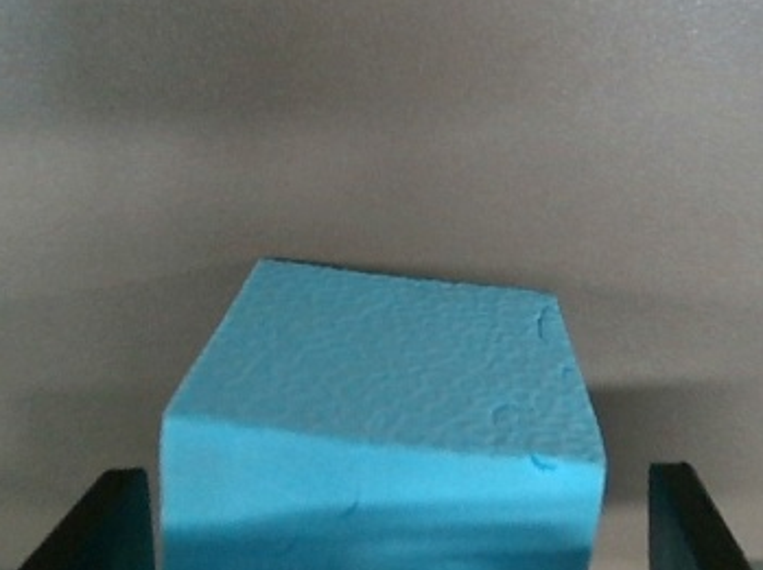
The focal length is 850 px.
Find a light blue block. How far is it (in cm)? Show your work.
Position in the image: (381, 448)
Endpoints: (162, 476), (602, 476)
Apparent size = 602 - 162 = 440 px
Actual size ≈ 5.8 cm
Depth = focal length · actual size / apparent size = 850 · 5.8 / 440 = 11.2 cm
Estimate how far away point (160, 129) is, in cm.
15.8
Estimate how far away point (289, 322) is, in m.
0.140
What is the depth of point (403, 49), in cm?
15.4
